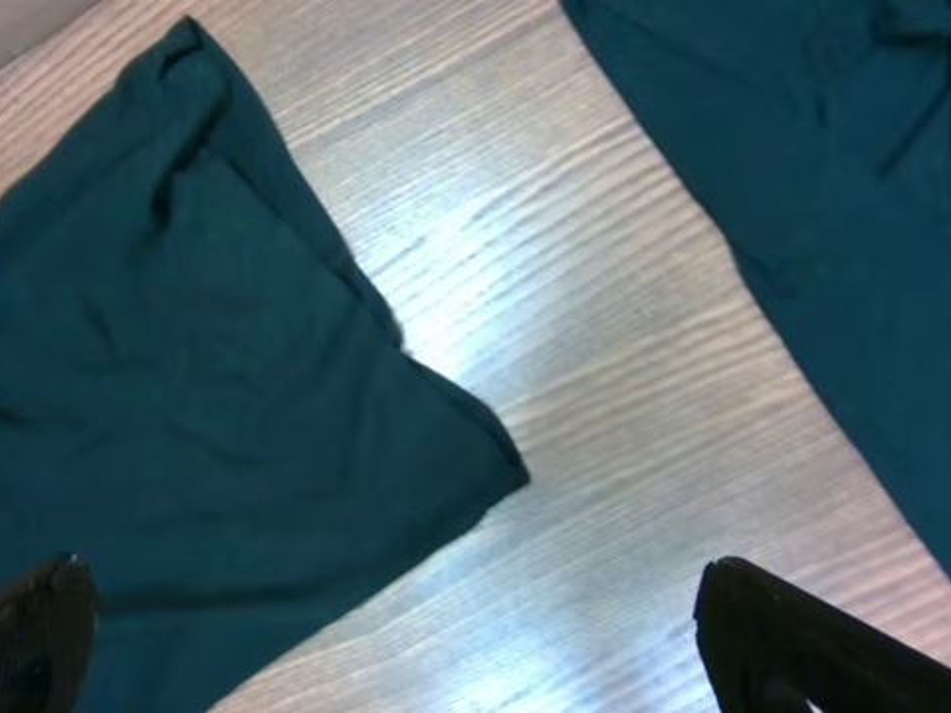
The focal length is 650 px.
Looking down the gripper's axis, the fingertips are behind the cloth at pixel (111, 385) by 32 centimeters.
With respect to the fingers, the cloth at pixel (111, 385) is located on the left.
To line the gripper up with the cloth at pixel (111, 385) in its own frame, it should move 20 centimeters left and 13 centimeters down.
